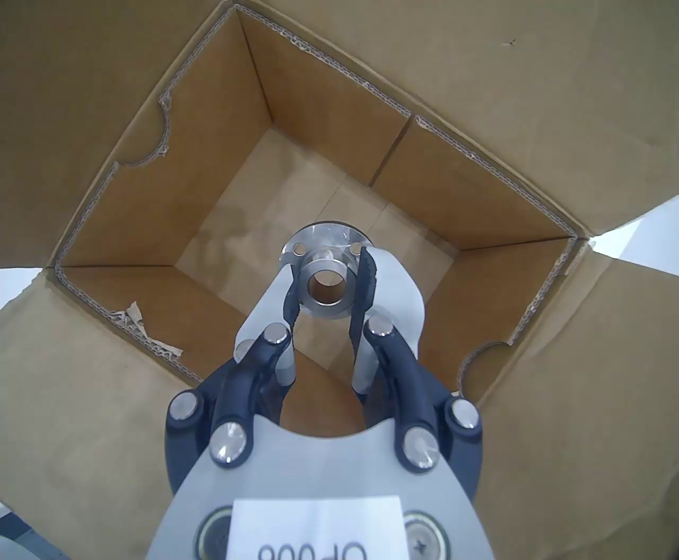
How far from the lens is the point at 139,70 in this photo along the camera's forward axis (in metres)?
0.147

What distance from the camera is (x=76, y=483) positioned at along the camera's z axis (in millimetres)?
139

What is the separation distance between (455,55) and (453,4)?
2.4 cm

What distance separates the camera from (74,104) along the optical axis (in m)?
0.128

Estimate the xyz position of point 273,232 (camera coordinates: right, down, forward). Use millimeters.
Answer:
(-70, -50, 319)

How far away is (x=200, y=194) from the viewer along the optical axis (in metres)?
0.273

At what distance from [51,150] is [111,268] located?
11.0 cm

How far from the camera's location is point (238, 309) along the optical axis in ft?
1.053

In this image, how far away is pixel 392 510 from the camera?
0.048 meters

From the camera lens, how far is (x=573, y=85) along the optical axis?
0.115 metres

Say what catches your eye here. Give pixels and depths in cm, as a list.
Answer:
- cardboard box [478, 211]: 21.8 cm
- metal flange fitting [318, 242]: 13.4 cm

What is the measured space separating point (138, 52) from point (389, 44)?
150mm

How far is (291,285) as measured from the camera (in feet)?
0.370

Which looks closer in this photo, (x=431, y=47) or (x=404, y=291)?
(x=404, y=291)

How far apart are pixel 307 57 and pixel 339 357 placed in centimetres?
30.2

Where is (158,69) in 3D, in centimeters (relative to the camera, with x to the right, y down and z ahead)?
(-11.1, -13.3, 15.6)

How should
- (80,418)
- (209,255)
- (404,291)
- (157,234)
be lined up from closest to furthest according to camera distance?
(404,291) < (80,418) < (157,234) < (209,255)

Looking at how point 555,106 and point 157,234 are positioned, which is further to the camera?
point 157,234
